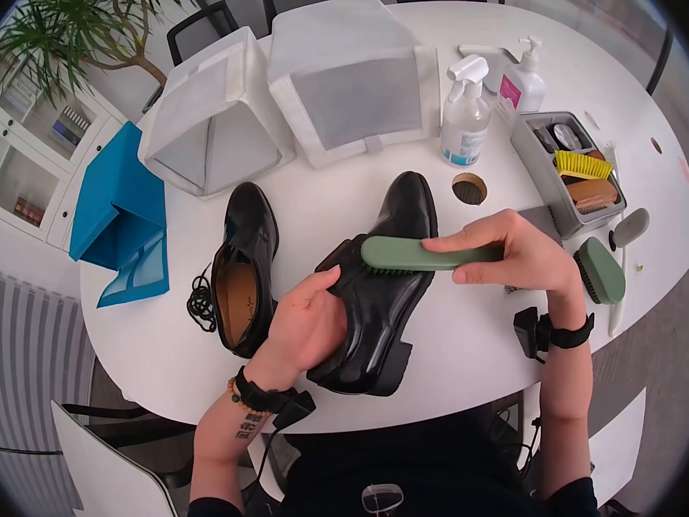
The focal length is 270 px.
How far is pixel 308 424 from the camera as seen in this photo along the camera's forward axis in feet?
1.084

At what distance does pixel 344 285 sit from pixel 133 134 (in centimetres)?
62.6

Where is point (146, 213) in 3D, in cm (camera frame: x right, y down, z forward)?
(-42.3, -9.4, 44.4)

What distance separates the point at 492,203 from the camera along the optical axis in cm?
36.5

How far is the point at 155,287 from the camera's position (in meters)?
0.444

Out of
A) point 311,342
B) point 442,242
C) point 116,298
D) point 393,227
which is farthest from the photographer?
point 116,298

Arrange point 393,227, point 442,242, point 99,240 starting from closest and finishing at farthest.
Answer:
point 442,242, point 393,227, point 99,240

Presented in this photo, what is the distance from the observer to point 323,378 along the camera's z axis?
0.274 m

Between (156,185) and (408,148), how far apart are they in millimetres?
564

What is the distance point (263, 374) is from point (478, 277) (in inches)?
10.19

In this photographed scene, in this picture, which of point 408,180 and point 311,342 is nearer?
point 311,342

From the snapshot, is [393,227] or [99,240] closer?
[393,227]

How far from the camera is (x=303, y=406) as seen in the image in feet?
0.927

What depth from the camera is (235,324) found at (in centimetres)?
34.9

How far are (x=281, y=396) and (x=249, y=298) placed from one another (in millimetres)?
150

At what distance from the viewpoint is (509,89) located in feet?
1.069

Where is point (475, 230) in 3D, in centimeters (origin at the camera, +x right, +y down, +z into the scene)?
(12.6, -2.6, 23.0)

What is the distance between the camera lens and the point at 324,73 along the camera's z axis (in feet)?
0.901

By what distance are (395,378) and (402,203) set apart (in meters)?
0.212

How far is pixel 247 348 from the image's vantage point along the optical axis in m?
0.300

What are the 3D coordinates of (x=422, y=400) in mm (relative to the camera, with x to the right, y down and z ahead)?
(106, 190, 308)

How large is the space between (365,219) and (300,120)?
17.8 centimetres
